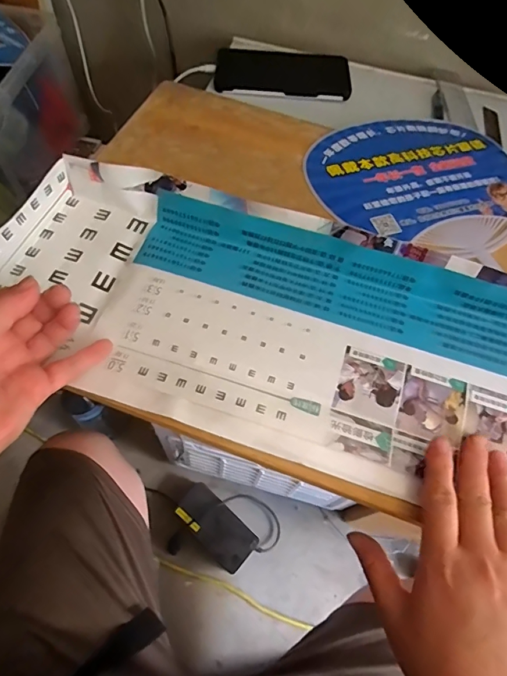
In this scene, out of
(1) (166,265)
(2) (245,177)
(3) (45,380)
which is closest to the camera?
(3) (45,380)

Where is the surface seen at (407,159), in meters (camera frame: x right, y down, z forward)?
(0.163, -0.189, 0.440)

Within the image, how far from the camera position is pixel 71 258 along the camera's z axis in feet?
1.123

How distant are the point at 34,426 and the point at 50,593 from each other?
15.99 inches

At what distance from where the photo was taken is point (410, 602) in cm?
24.8

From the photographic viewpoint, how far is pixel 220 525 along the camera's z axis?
0.820 metres

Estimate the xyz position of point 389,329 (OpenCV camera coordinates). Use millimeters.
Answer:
(108, -7, 331)

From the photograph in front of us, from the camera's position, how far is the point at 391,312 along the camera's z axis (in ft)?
1.113

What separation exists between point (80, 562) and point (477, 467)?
0.424 m

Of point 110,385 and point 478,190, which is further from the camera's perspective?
point 478,190

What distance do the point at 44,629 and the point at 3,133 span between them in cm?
52.2

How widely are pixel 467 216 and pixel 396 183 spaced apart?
76 millimetres

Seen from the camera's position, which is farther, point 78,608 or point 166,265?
point 78,608

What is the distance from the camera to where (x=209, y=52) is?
23.31 inches

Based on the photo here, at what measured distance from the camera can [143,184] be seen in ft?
1.167

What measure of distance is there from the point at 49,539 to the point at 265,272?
1.270 ft

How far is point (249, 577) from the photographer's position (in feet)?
2.731

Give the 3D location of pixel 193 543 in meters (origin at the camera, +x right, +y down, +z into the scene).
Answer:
(-0.120, 0.415, 0.840)

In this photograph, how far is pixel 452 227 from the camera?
395 millimetres

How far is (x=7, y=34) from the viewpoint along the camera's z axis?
49.6cm

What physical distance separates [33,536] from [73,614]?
0.308ft

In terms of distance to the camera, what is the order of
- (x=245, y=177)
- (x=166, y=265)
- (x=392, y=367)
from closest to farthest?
(x=392, y=367) → (x=166, y=265) → (x=245, y=177)

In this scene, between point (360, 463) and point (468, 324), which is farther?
point (468, 324)
